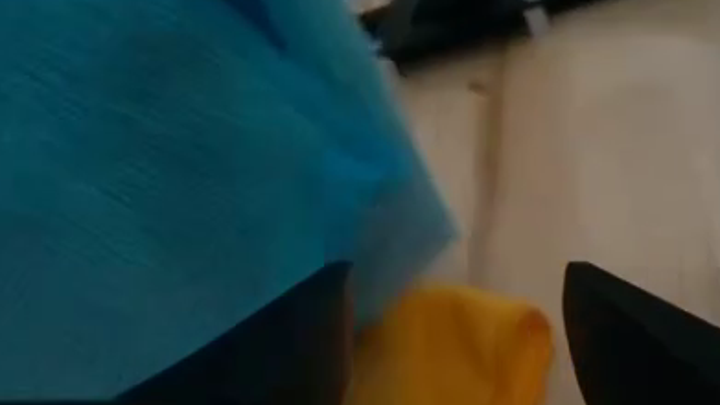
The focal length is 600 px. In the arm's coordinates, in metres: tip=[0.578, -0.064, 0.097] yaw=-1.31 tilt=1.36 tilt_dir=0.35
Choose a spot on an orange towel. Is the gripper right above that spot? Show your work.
Orange towel: pixel (441, 396)
Going straight down, the gripper lands: below the picture
Offset right in the picture: about -0.034 m
Offset up in the picture: about 0.040 m
Picture right, in the arm's axes = (cos(yaw), sin(yaw)) = (cos(-1.31), sin(-1.31)) = (0.258, -0.966)
Picture up, in the arm's axes = (-sin(yaw), cos(yaw)) = (0.966, 0.258)
Move = offset right * picture right + offset up * picture up = -0.034 * (0.258, -0.966) + 0.040 * (0.966, 0.258) = (0.030, 0.043) m
Target = tip + move = (0.578, -0.064) + (0.030, 0.043) = (0.608, -0.021) m
Distance to move = sqrt(0.030^2 + 0.043^2) = 0.052 m
Lined up (within 0.02 m)? 0.052 >= 0.02, so no
